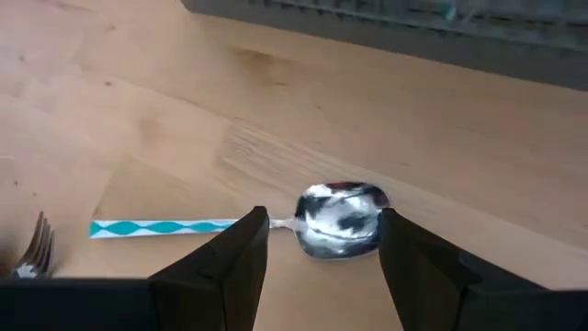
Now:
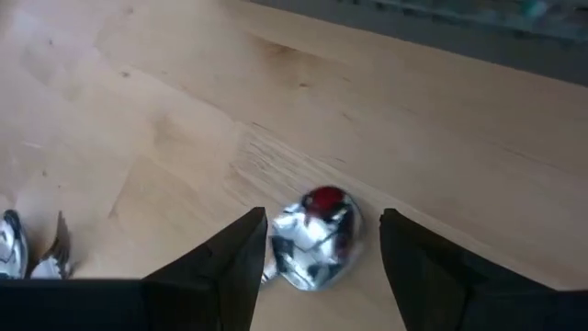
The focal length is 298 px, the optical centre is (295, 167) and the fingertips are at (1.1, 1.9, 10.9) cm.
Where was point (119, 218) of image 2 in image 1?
[104, 216]
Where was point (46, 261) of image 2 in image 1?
[21, 268]
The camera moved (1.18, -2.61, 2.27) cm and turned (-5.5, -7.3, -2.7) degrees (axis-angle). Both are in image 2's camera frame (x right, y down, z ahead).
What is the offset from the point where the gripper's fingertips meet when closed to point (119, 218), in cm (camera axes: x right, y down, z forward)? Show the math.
Same point in image 1: (104, 216)
Lens distortion: small
With the camera's turn undone = (104, 216) rotated by (5.5, 7.3, 2.7) degrees = (154, 177)
Shift in y = 177 - 218 = -41 px
Pixels from centre = 177 - 167 = 10 px
Depth = (focal length * move down - pixels from centre * move ahead) / shift = (298 * (-2.61) - 10 * 2.27) / (-41) = (-777.78 - 22.7) / (-41) = -800.48 / (-41) = 19.5 cm
Right of the camera = (x - centre x) * depth / focal length = (119 - 295) * 19.5 / 298 = -11.5 cm
Down from the camera = (y - centre y) * depth / focal length = (218 - 167) * 19.5 / 298 = 3.3 cm
From the fingertips = (right, down, depth) - fingertips = (-11.5, 3.3, 19.5) - (1.1, 1.9, 10.9) = (-12.6, 1.4, 8.6) cm
Between the fingers? no
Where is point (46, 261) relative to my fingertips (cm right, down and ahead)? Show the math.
Same point in image 1: (21, 268)
Lens distortion: small
With the camera's turn undone = (21, 268) rotated by (5.5, 7.3, 2.7) degrees = (86, 218)
Shift in y = 218 - 261 = -43 px
Pixels from centre = 218 - 167 = 51 px
Depth = (focal length * move down - pixels from centre * move ahead) / shift = (298 * (-2.61) - 51 * 2.27) / (-43) = (-777.78 - 115.77) / (-43) = -893.55 / (-43) = 20.8 cm
Right of the camera ≈ -17.7 cm
Down from the camera ≈ 6.7 cm
From the fingertips = (right, down, depth) - fingertips = (-17.7, 6.7, 20.8) - (1.1, 1.9, 10.9) = (-18.8, 4.8, 9.9) cm
Between the fingers? no
